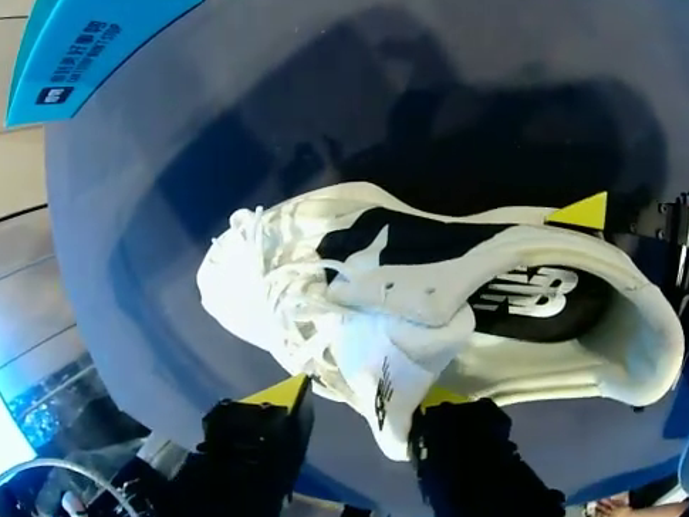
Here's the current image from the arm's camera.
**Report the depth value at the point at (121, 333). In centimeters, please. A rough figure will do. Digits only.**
39

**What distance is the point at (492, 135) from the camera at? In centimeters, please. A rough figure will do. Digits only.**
16

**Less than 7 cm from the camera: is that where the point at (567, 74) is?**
Nope.

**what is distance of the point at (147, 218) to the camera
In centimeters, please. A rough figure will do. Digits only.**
28

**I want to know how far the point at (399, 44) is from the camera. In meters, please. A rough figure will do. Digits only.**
0.16

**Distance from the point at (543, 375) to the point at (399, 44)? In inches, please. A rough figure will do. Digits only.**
8

